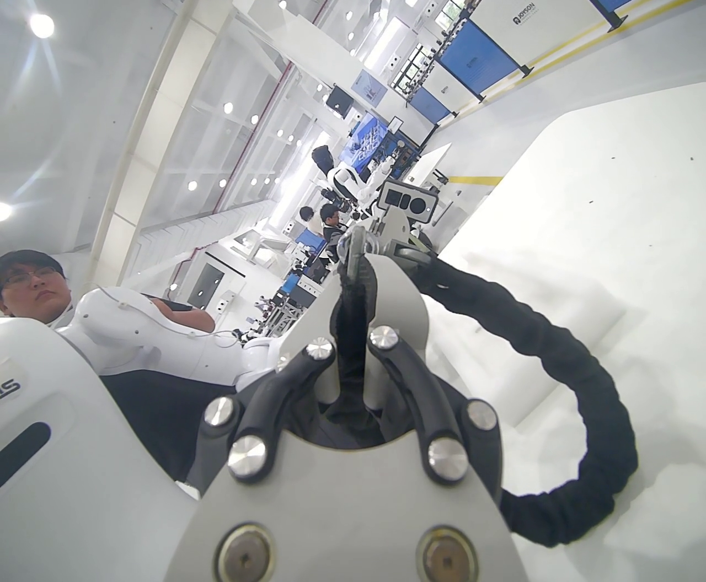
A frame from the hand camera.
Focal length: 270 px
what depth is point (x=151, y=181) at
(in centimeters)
roughly 390 cm

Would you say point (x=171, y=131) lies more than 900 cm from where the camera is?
no

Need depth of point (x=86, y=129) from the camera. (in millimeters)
roughly 3132 mm

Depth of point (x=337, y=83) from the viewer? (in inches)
roughly 186 in

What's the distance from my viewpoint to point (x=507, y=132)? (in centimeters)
roughly 277 cm

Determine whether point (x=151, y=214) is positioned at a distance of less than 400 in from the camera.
yes

